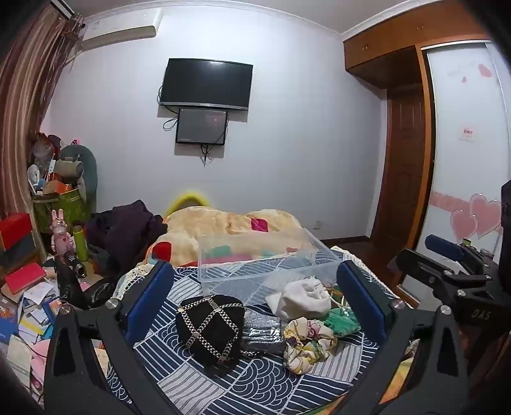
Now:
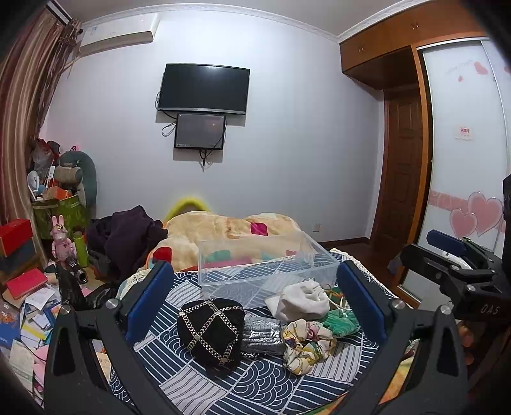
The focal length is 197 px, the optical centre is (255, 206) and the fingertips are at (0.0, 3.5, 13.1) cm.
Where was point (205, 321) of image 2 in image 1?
[204, 318]
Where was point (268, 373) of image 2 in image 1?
[267, 372]
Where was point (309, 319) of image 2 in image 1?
[310, 318]
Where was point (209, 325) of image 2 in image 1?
[209, 322]
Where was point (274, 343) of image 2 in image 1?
[274, 342]
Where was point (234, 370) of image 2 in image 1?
[233, 368]
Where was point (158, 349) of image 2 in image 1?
[156, 346]
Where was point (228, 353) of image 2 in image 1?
[227, 351]
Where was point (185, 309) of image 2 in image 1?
[184, 305]
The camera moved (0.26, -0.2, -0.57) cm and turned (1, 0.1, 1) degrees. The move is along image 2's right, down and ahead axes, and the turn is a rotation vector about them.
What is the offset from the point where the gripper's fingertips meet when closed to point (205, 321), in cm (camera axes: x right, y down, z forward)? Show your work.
Match in image 1: (204, 318)
Lens distortion: too large to triangulate
Estimated depth ~ 23.2 cm
Right of the camera ~ -7.0 cm
Down from the camera ~ 16.0 cm
Offset = (right, down, depth) - fingertips = (-7.0, 16.0, 23.2) - (0.0, 3.5, 13.1) = (-7.0, 12.5, 10.1) cm
If I closed now, would that point be between the fingertips? no
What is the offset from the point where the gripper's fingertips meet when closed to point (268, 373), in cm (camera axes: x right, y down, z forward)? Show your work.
Match in image 1: (267, 372)
Lens distortion: too large to triangulate
Estimated depth ~ 19.3 cm
Right of the camera ~ 1.7 cm
Down from the camera ~ 22.6 cm
Offset = (right, down, depth) - fingertips = (1.7, 22.6, 19.3) - (0.0, 3.5, 13.1) = (1.7, 19.1, 6.2) cm
If I closed now, would that point be between the fingertips? no
